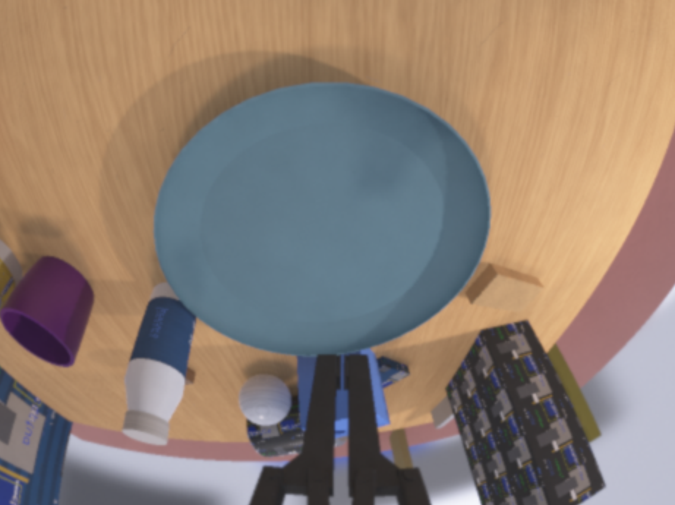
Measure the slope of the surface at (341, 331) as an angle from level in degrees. 27
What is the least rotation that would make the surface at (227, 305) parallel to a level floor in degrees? 25
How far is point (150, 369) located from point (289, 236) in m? 0.125
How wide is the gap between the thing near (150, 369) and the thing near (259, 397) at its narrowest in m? 0.097
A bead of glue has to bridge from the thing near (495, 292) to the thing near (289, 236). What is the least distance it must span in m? 0.035
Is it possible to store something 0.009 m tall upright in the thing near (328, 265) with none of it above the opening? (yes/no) Yes
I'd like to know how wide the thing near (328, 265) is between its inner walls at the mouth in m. 0.212
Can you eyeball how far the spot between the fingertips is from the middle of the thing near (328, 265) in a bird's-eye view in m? 0.003
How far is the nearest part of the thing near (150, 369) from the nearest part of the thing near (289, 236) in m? 0.007
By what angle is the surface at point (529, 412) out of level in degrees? 90
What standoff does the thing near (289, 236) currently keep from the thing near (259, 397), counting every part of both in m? 0.066
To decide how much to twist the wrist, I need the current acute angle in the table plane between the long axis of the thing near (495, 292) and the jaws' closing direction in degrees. 23
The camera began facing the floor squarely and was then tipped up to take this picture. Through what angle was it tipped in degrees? 41
